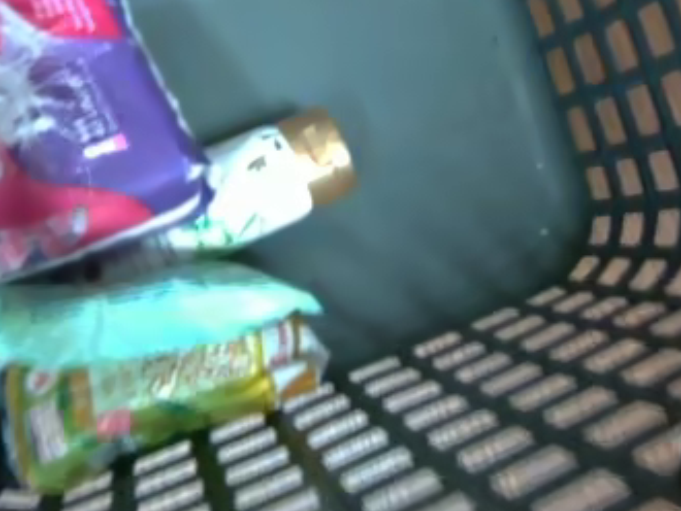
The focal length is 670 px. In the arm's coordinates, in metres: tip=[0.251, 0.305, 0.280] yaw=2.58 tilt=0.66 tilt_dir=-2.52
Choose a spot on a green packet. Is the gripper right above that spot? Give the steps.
Green packet: pixel (91, 413)
Going straight down, the gripper lands at: (202, 337)
Offset right in the image: about -0.040 m
Offset up in the image: about -0.032 m
Image right, in the arm's axes = (cos(yaw), sin(yaw)) = (cos(2.58), sin(2.58)) = (-0.846, 0.533)
Image up, in the arm's axes = (-sin(yaw), cos(yaw)) = (-0.533, -0.846)
Move = offset right * image right + offset up * image up = -0.040 * (-0.846, 0.533) + (-0.032) * (-0.533, -0.846) = (0.051, 0.006) m
Goal = tip + move = (0.251, 0.305) + (0.051, 0.006) = (0.302, 0.311) m
Length of the move = sqrt(0.051^2 + 0.006^2) = 0.051 m
Lined up (within 0.02 m)? 0.051 >= 0.02, so no
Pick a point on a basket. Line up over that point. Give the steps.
Basket: pixel (624, 21)
Going straight down, the gripper lands at: (202, 337)
Offset right in the image: about 0.202 m
Offset up in the image: about 0.154 m
Image right, in the arm's axes = (cos(yaw), sin(yaw)) = (cos(2.58), sin(2.58)) = (-0.846, 0.533)
Image up, in the arm's axes = (-sin(yaw), cos(yaw)) = (-0.533, -0.846)
Move = offset right * image right + offset up * image up = 0.202 * (-0.846, 0.533) + 0.154 * (-0.533, -0.846) = (-0.253, -0.023) m
Goal = tip + move = (0.251, 0.305) + (-0.253, -0.023) = (-0.002, 0.282) m
Length of the move = sqrt((-0.253)^2 + (-0.023)^2) = 0.254 m
Already lined up (within 0.02 m)? 0.254 >= 0.02, so no
